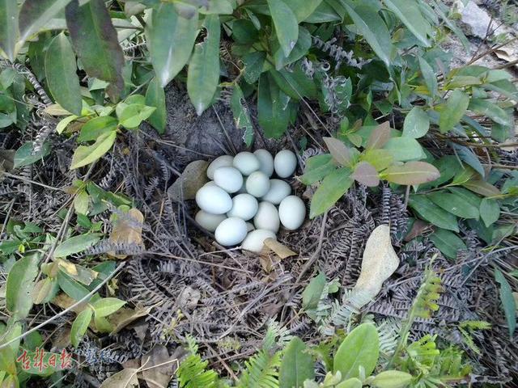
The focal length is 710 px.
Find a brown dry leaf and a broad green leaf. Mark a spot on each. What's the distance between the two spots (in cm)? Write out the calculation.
Brown dry leaf: at (128, 230), depth ≈ 93.0 cm
Broad green leaf: at (205, 67), depth ≈ 81.1 cm
Gap in the image plane ≈ 22.4 cm
Depth gap = 93.0 − 81.1 = 11.9 cm
Straight-line distance = √(gap in the image plane² + depth gap²) = √(22.4² + 11.9²) = 25.4 cm
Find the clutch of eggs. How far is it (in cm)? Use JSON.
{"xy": [249, 198], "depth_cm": 106.6}
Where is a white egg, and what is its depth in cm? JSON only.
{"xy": [214, 200], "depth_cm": 104.0}
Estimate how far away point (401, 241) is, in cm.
96.8
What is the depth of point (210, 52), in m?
0.81
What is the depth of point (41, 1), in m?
0.69
